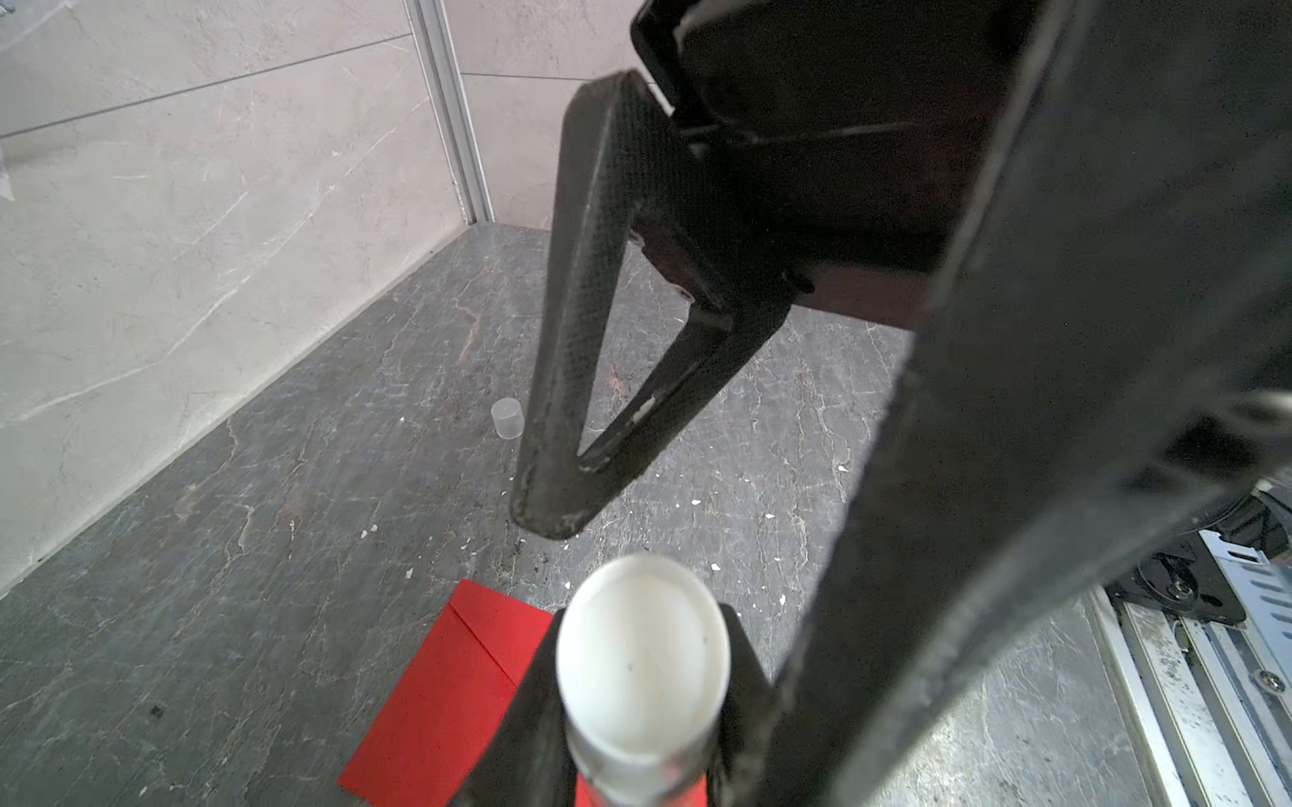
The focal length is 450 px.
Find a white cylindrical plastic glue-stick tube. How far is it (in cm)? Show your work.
Pixel: (661, 626)
Edge pixels: (558, 687), (729, 672)
Size in pixels = √((729 − 558)² + (687 − 672)²) = 172 px
True size ≈ 2.2 cm
Depth = focal length × true size ÷ size in pixels = 450 × 2.2 ÷ 172 = 5.8 cm
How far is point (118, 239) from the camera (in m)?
0.361
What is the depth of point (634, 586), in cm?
6.4
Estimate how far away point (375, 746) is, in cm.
25.0
